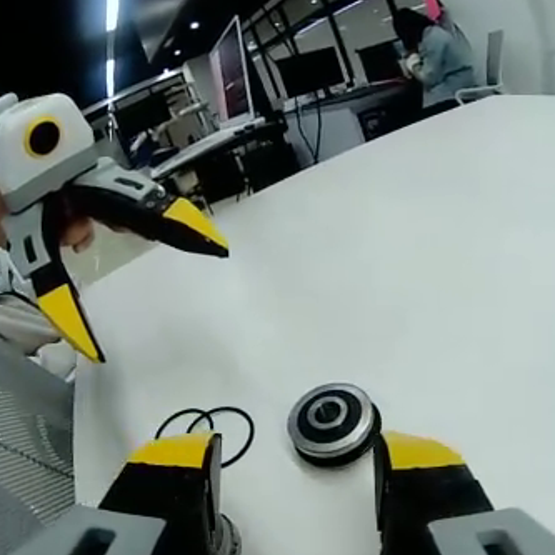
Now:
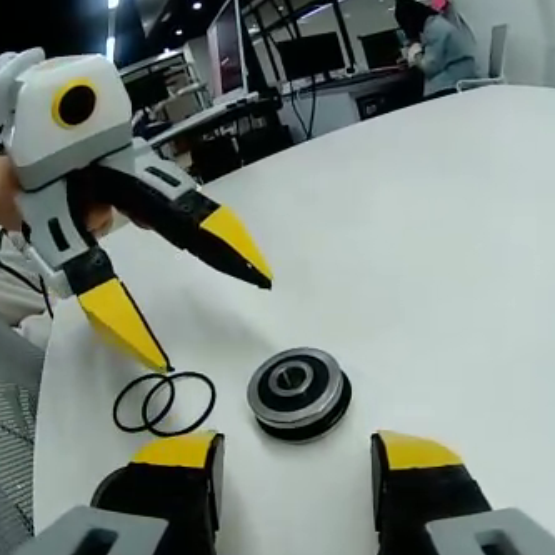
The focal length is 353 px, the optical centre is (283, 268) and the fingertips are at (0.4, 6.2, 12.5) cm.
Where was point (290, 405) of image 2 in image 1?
[328, 437]
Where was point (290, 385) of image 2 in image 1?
[327, 419]
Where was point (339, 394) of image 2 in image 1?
[371, 424]
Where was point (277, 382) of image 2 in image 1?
[315, 416]
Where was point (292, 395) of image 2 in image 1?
[329, 428]
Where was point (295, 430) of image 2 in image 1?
[332, 458]
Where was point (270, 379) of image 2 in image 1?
[309, 413]
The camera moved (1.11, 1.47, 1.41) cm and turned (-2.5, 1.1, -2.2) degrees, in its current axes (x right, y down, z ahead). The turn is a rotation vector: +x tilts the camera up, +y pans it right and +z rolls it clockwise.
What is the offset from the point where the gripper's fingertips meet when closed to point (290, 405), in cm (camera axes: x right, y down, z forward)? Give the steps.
Same point in image 1: (328, 437)
Lens distortion: too large to triangulate
Estimated depth ≈ 13.3 cm
Right of the camera ≈ 0.3 cm
Down from the camera ≈ 5.5 cm
Offset = (right, down, depth) − fingertips = (0.3, 5.5, 13.3) − (0.4, 6.2, 12.5) = (-0.1, -0.7, 0.8) cm
Between the fingers? maybe
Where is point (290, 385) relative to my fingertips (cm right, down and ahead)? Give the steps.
Same point in image 1: (327, 419)
Lens distortion: large, but it has little effect on this depth
Corrected for the turn = (327, 419) rotated by (2.5, -1.1, 2.2) degrees = (314, 402)
Parallax in x = 314 − 290 = 24 px
Pixels from centre = 314 − 283 = 31 px
Depth = (focal length × move right − pixels from centre × move ahead) / parallax = (353 × 1.11 − 31 × 1.41) / 24 = (391.83 − 43.71) / 24 = 348.12 / 24 = 14.5 cm
Right of the camera ≈ 0.3 cm
Down from the camera ≈ 5.0 cm
Offset = (right, down, depth) − fingertips = (0.3, 5.0, 14.5) − (0.4, 6.2, 12.5) = (-0.1, -1.2, 2.0) cm
Between the fingers? no
